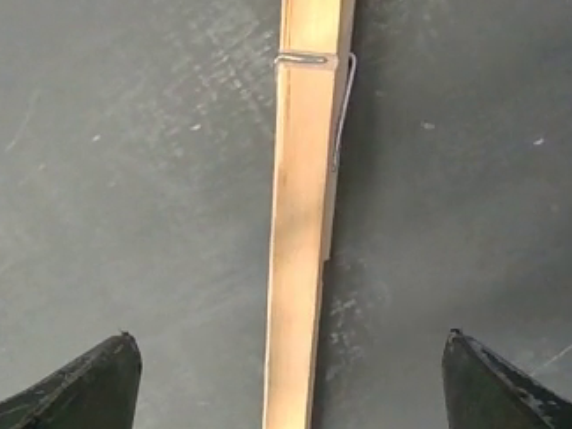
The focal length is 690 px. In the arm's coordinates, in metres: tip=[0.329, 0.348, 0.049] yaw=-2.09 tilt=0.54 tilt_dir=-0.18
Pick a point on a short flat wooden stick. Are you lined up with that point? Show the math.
Short flat wooden stick: at (312, 180)
Where the gripper would land: (306, 314)
Offset right in the image ≈ 0.002 m
Offset up in the image ≈ 0.033 m
Image right, in the arm's axes = (cos(yaw), sin(yaw)) = (cos(-2.09), sin(-2.09)) = (-0.496, -0.868)
Image up, in the arm's axes = (-sin(yaw), cos(yaw)) = (0.868, -0.496)
Move = offset right * image right + offset up * image up = 0.002 * (-0.496, -0.868) + 0.033 * (0.868, -0.496) = (0.028, -0.018) m
New position = tip + move = (0.329, 0.348) + (0.028, -0.018) = (0.357, 0.330) m
Distance to move = sqrt(0.028^2 + (-0.018)^2) = 0.033 m
Lined up (within 0.02 m)? 0.033 >= 0.02, so no
